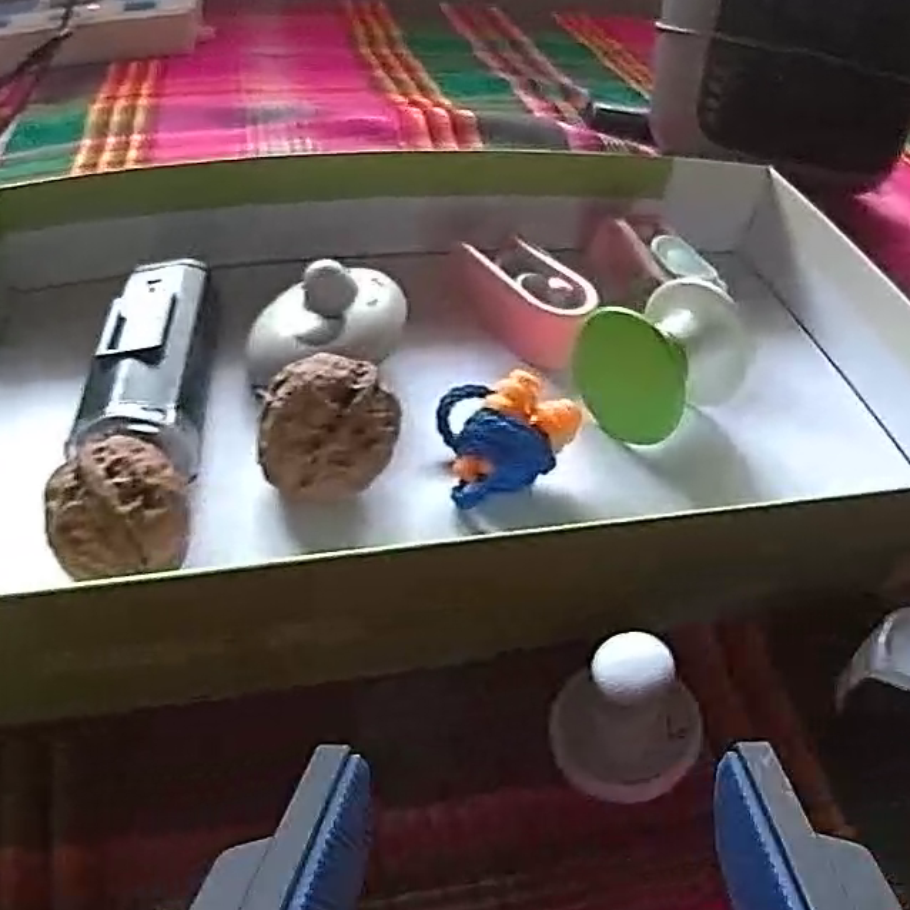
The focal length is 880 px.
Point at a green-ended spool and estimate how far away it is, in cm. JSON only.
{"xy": [656, 368], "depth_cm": 19.2}
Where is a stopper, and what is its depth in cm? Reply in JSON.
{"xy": [624, 728], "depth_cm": 13.9}
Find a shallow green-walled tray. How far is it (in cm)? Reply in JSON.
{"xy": [287, 628], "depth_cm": 13.8}
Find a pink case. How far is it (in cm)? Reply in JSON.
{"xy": [529, 283], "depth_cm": 22.9}
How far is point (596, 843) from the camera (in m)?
0.142
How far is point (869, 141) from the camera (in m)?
0.324
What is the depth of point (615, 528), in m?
0.142
